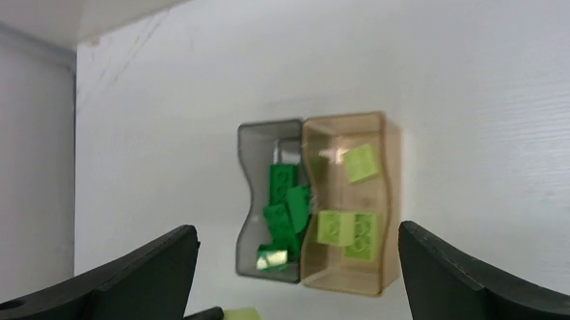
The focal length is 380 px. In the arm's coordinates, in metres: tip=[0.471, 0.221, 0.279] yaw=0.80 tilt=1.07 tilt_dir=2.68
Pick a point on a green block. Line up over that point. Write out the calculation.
Green block: pixel (361, 164)
Spot straight below the gripper: (437, 226)
Error right in the picture ≈ -0.064 m
Error up in the picture ≈ 0.062 m
Picture right, in the arm's axes = (cos(yaw), sin(yaw)) = (cos(0.80), sin(0.80)) = (0.697, 0.717)
Picture up, in the arm's axes = (-sin(yaw), cos(yaw)) = (-0.717, 0.697)
Move = error right × picture right + error up × picture up = -0.064 × (0.697, 0.717) + 0.062 × (-0.717, 0.697) = (-0.089, -0.003) m
New position = tip + move = (0.471, 0.221) + (-0.089, -0.003) = (0.382, 0.218) m
Length of the move = √((-0.089)² + (-0.003)²) = 0.089 m
Lined up to begin with (within 0.02 m)? 0.089 ≥ 0.02, so no
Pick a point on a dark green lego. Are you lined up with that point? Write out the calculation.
Dark green lego: pixel (284, 174)
Spot straight below the gripper: (437, 226)
Error right in the picture ≈ -0.164 m
Error up in the picture ≈ 0.061 m
Picture right, in the arm's axes = (cos(yaw), sin(yaw)) = (cos(0.80), sin(0.80)) = (0.697, 0.717)
Picture up, in the arm's axes = (-sin(yaw), cos(yaw)) = (-0.717, 0.697)
Move = error right × picture right + error up × picture up = -0.164 × (0.697, 0.717) + 0.061 × (-0.717, 0.697) = (-0.158, -0.075) m
New position = tip + move = (0.471, 0.221) + (-0.158, -0.075) = (0.313, 0.146) m
Length of the move = √((-0.158)² + (-0.075)²) = 0.175 m
Lined up (within 0.02 m)? 0.175 ≥ 0.02, so no
